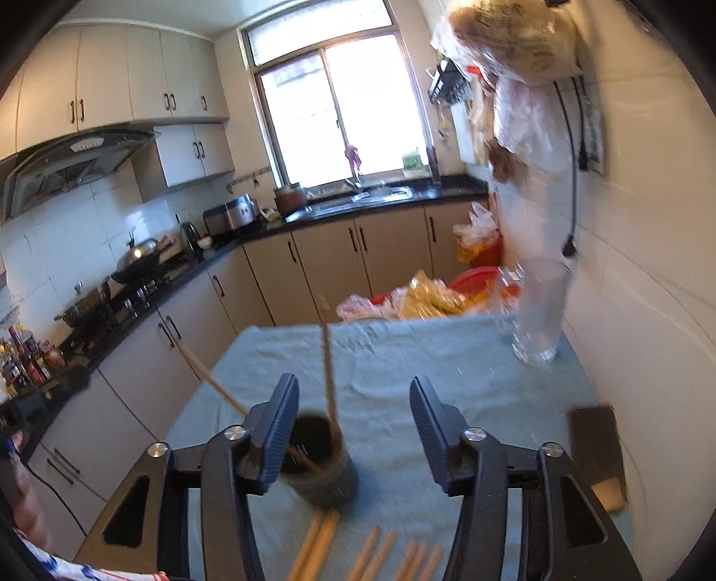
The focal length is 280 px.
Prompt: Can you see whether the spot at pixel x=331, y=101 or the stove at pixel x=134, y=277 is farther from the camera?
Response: spot at pixel x=331, y=101

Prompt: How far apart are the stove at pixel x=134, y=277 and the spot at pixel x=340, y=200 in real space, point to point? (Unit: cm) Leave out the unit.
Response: 131.4

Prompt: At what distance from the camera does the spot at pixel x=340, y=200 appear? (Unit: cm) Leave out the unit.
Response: 168.7

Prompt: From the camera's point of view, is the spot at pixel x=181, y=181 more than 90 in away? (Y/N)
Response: N

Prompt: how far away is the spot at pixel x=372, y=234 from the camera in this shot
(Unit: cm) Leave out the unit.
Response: 139.7

